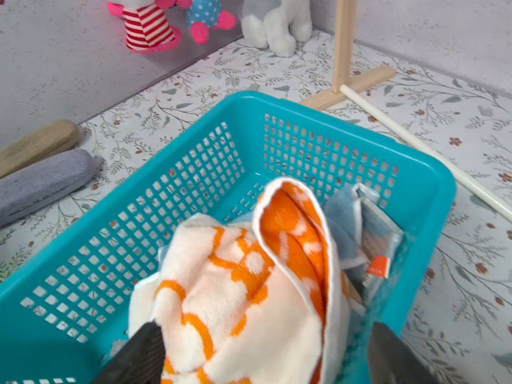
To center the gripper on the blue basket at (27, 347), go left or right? Easy: left.
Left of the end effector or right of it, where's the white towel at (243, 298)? Left, I think.
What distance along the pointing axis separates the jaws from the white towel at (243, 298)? Approx. 9.2 centimeters.
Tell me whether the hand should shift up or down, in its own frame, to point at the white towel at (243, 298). In the tool frame, pointing straight at the white towel at (243, 298) requires the gripper to move down.
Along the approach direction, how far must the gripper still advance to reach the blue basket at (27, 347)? Approximately 9.6 centimeters.
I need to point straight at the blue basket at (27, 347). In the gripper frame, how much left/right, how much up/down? It's 20.1 centimeters to the left and 14.5 centimeters down in the gripper's frame.
